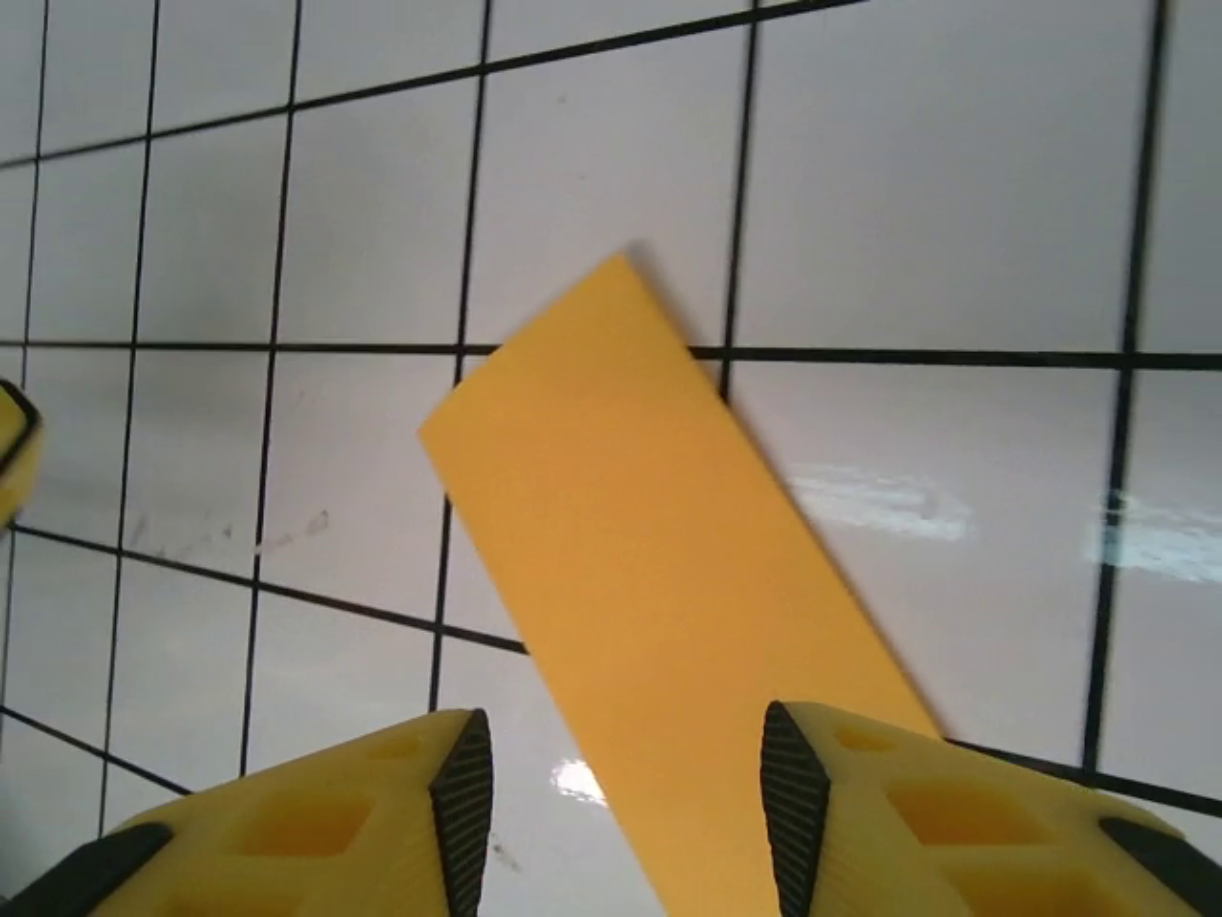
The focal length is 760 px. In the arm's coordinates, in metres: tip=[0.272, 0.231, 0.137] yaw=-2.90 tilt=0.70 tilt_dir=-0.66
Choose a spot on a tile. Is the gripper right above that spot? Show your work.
Tile: pixel (944, 151)
Spot straight below the gripper: (840, 617)
Gap right in the picture ≈ 0.032 m
Gap up in the picture ≈ 0.122 m
Picture right, in the arm's axes = (cos(yaw), sin(yaw)) = (cos(-2.90), sin(-2.90)) = (-0.971, -0.239)
Picture up, in the arm's axes = (-sin(yaw), cos(yaw)) = (0.239, -0.971)
Move = gap right × picture right + gap up × picture up = 0.032 × (-0.971, -0.239) + 0.122 × (0.239, -0.971) = (-0.002, -0.126) m
New position = tip + move = (0.272, 0.231) + (-0.002, -0.126) = (0.270, 0.105) m
Distance to move = √((-0.002)² + (-0.126)²) = 0.126 m
Lined up (within 0.02 m)? 0.126 ≥ 0.02, so no
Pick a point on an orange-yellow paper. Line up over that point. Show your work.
Orange-yellow paper: pixel (673, 593)
Spot straight below the gripper: (840, 617)
Gap right in the picture ≈ -0.049 m
Gap up in the picture ≈ 0.005 m
Picture right, in the arm's axes = (cos(yaw), sin(yaw)) = (cos(-2.90), sin(-2.90)) = (-0.971, -0.239)
Picture up, in the arm's axes = (-sin(yaw), cos(yaw)) = (0.239, -0.971)
Move = gap right × picture right + gap up × picture up = -0.049 × (-0.971, -0.239) + 0.005 × (0.239, -0.971) = (0.049, 0.007) m
New position = tip + move = (0.272, 0.231) + (0.049, 0.007) = (0.321, 0.238) m
Distance to move = √(0.049² + 0.007²) = 0.049 m
Lined up to begin with (within 0.02 m)? 0.049 ≥ 0.02, so no
